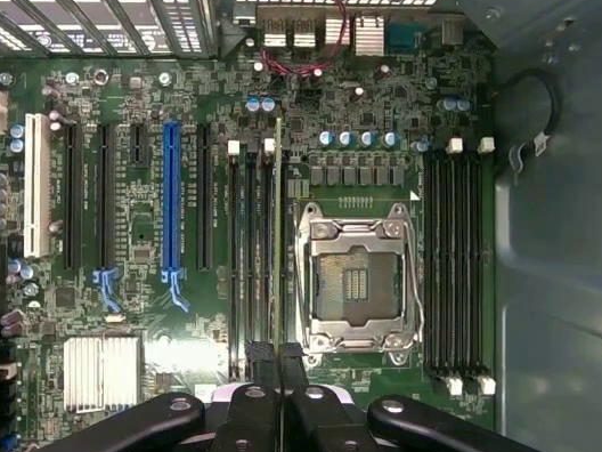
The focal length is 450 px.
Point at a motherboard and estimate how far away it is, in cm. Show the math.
Location: (194, 211)
Edge pixels: (8, 249), (491, 230)
Apparent size = √((491 - 8)² + (249 - 230)²) = 483 px
True size ≈ 30.4 cm
Depth = focal length × true size / apparent size = 450 × 30.4 / 483 = 28.3 cm
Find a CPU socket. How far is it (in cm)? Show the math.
Location: (359, 304)
Edge pixels: (359, 218), (359, 350)
Apparent size = 350 - 218 = 132 px
True size ≈ 8.3 cm
Depth = focal length × true size / apparent size = 450 × 8.3 / 132 = 28.3 cm
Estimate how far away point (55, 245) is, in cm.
27.9
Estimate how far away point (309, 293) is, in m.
0.281
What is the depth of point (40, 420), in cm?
27.7
